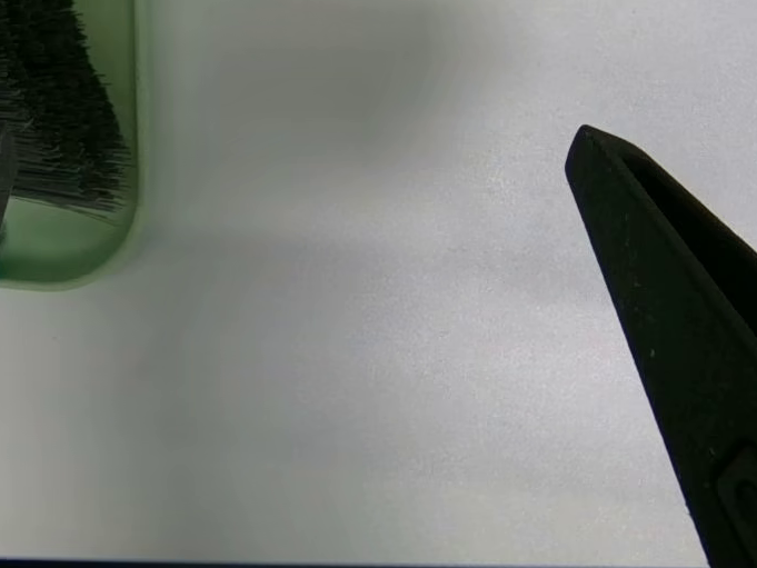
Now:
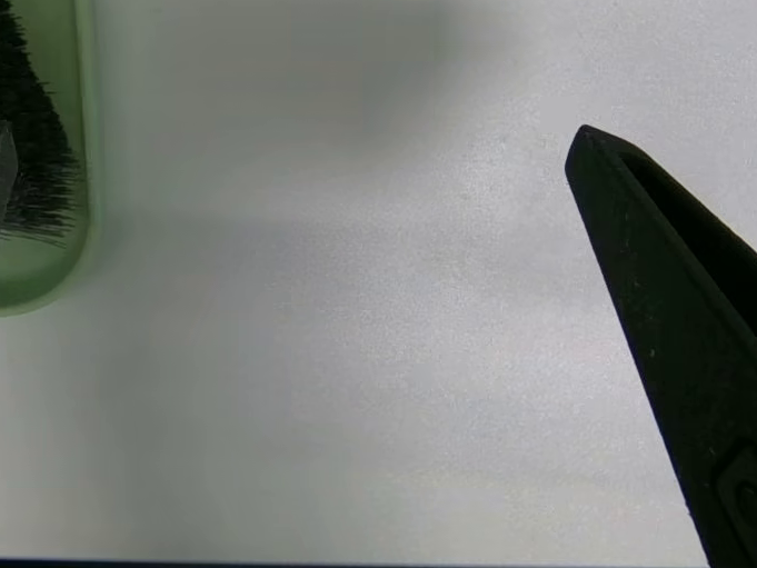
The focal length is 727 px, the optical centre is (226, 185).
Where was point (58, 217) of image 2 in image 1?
[109, 195]
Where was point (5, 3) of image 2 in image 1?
[68, 1]
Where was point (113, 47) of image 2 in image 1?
[166, 43]
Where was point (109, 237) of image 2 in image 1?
[154, 220]
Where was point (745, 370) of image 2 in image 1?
on the gripper
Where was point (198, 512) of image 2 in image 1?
[227, 490]
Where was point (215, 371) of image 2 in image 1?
[248, 352]
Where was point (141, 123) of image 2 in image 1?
[189, 114]
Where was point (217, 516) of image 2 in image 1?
[245, 494]
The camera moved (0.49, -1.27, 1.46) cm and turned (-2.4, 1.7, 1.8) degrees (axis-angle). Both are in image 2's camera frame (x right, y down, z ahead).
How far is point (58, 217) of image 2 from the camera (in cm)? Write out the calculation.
Same point in image 1: (109, 195)
Lens distortion: small
With the camera's turn undone = (109, 195) rotated by (2.4, -1.7, -1.8) degrees = (87, 169)
Disparity in y = 169 - 217 = -48 px
Pixels from centre = 169 - 185 = -16 px
Depth = (focal length * move down - pixels from centre * move ahead) / disparity = (727 * (-1.27) - (-16) * 1.46) / (-48) = (-923.29 - (-23.36)) / (-48) = -899.93 / (-48) = 18.7 cm
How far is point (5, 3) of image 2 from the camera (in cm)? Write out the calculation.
Same point in image 1: (68, 1)
Lens distortion: small
With the camera's turn undone = (68, 1) rotated by (2.4, -1.7, -1.8) degrees = (37, -28)
Disparity in x = 37 - 5 = 32 px
Pixels from centre = 37 - 226 = -189 px
Depth = (focal length * move right - pixels from centre * move ahead) / disparity = (727 * 0.49 - (-189) * 1.46) / 32 = (356.23 - (-275.94)) / 32 = 632.17 / 32 = 19.8 cm
